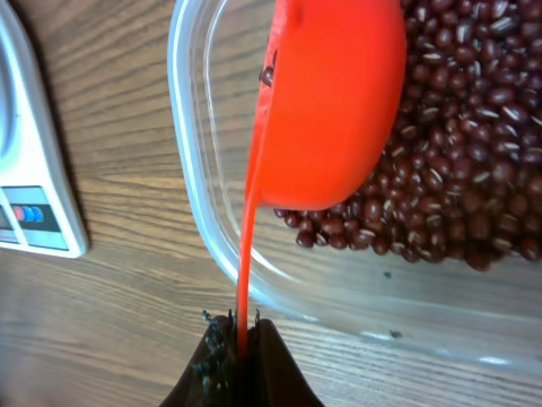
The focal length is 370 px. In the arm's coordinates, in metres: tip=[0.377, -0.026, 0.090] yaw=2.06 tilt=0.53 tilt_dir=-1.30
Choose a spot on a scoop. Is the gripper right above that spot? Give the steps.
Scoop: pixel (334, 72)
Spot straight below the gripper: (289, 293)
Gap right in the picture ~ 0.010 m
Gap up in the picture ~ 0.065 m
Picture right, in the arm's axes = (cos(yaw), sin(yaw)) = (cos(2.06), sin(2.06)) = (-0.470, 0.883)
Picture up, in the arm's axes = (-sin(yaw), cos(yaw)) = (-0.883, -0.470)
Move = gap right * picture right + gap up * picture up = 0.010 * (-0.470, 0.883) + 0.065 * (-0.883, -0.470) = (-0.062, -0.022) m
New position = tip + move = (0.377, -0.026) + (-0.062, -0.022) = (0.315, -0.048) m
Length of the move = sqrt((-0.062)**2 + (-0.022)**2) = 0.066 m
Lined up (within 0.02 m)? 0.066 >= 0.02, so no
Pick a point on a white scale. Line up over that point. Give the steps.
White scale: pixel (10, 184)
Spot straight below the gripper: (289, 293)
Gap right in the picture ~ -0.265 m
Gap up in the picture ~ -0.014 m, ignoring height (the point only appears above the landing spot because of the viewpoint)
Picture right, in the arm's axes = (cos(yaw), sin(yaw)) = (cos(2.06), sin(2.06)) = (-0.470, 0.883)
Picture up, in the arm's axes = (-sin(yaw), cos(yaw)) = (-0.883, -0.470)
Move = gap right * picture right + gap up * picture up = -0.265 * (-0.470, 0.883) + (-0.014) * (-0.883, -0.470) = (0.137, -0.227) m
New position = tip + move = (0.377, -0.026) + (0.137, -0.227) = (0.514, -0.253) m
Length of the move = sqrt(0.137**2 + (-0.227)**2) = 0.265 m
Already lined up (within 0.02 m)? 0.265 >= 0.02, so no
